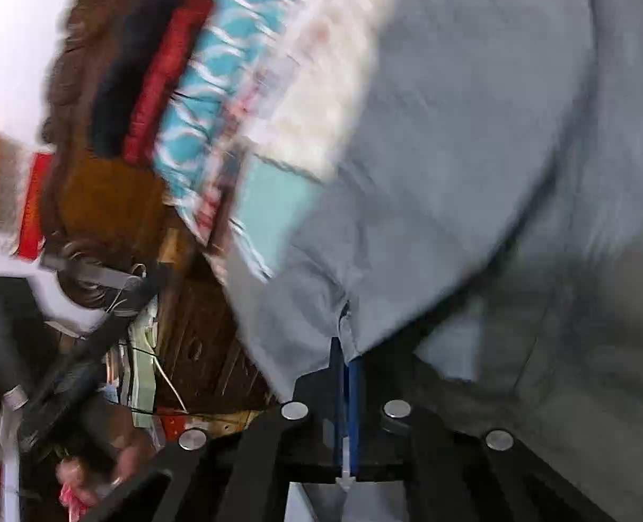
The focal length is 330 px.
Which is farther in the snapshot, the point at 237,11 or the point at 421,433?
the point at 237,11

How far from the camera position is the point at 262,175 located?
340mm

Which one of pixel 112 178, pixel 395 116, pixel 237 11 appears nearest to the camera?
pixel 395 116

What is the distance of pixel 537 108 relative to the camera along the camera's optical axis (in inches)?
3.90

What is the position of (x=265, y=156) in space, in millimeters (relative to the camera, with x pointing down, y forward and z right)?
(-119, 354, -64)

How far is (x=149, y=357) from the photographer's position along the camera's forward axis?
0.686 m

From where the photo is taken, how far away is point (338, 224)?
184 millimetres

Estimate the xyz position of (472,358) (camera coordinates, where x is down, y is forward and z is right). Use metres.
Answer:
(0.039, 0.117, 0.060)

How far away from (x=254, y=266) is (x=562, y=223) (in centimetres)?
24.3

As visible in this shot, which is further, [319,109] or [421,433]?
[319,109]

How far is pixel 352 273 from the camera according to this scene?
158mm

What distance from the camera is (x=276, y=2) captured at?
21.98 inches

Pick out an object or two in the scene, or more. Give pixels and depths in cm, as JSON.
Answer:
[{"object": "grey jacket", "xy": [529, 126], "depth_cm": 10.2}]

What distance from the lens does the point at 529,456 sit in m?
0.055

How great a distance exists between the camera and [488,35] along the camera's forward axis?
0.115m

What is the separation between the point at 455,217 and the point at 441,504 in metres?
0.107

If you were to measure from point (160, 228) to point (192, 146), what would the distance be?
45.0 cm

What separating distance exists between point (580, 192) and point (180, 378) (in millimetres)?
815
